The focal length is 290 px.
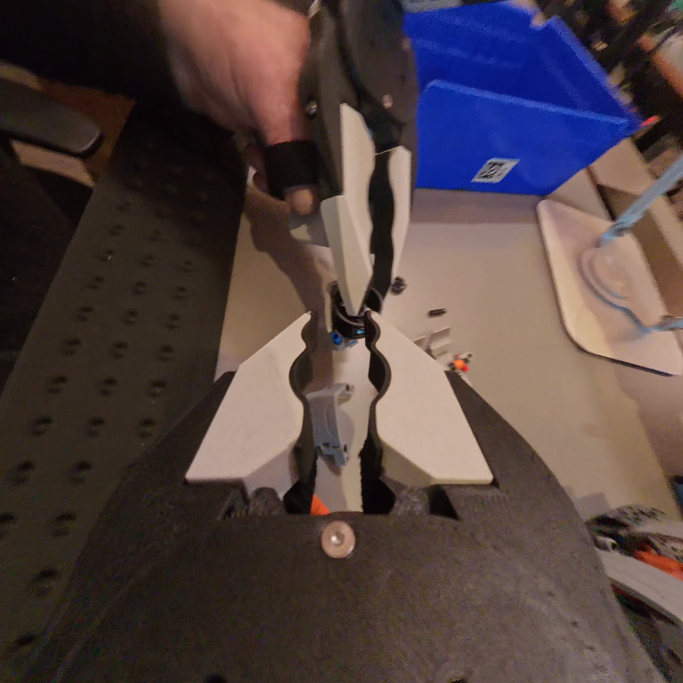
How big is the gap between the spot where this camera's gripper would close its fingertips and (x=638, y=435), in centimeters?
32.7

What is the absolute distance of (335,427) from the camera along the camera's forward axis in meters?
0.18

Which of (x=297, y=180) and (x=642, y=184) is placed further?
(x=642, y=184)

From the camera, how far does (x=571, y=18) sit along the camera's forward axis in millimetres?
1793

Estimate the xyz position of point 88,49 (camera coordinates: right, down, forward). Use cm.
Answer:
(-16.0, -18.5, 18.2)

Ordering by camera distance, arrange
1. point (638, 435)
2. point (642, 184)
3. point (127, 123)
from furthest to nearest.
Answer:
1. point (642, 184)
2. point (638, 435)
3. point (127, 123)

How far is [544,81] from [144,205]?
522 millimetres

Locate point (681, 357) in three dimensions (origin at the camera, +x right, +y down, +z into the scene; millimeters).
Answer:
(393, 19, 331)

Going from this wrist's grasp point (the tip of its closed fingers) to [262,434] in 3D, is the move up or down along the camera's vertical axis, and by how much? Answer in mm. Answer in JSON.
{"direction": "down", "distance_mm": 38}

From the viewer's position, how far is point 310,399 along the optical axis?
193 mm

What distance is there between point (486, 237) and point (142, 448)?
371mm

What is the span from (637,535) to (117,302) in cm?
34.7

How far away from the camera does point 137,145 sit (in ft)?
0.74

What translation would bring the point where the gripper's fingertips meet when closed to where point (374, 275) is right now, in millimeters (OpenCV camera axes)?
(22, -29, 37)

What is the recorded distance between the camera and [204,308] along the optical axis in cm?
19.1

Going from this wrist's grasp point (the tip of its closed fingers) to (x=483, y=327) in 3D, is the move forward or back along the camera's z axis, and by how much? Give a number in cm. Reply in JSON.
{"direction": "forward", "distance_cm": 12.3}

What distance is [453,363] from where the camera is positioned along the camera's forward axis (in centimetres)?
23.5

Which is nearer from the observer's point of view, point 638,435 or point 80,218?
point 80,218

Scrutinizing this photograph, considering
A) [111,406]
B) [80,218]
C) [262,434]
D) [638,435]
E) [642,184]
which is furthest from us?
[642,184]

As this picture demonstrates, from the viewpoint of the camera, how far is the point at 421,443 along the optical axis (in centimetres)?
7.1

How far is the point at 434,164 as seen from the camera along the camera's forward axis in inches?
11.89

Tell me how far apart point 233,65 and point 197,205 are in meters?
0.09

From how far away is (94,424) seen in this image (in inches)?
5.89

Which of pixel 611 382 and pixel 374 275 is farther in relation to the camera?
pixel 611 382

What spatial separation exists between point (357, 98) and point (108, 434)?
0.22m

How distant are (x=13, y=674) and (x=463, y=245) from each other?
40.7 cm

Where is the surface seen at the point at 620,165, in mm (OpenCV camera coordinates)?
(494, -312, 507)
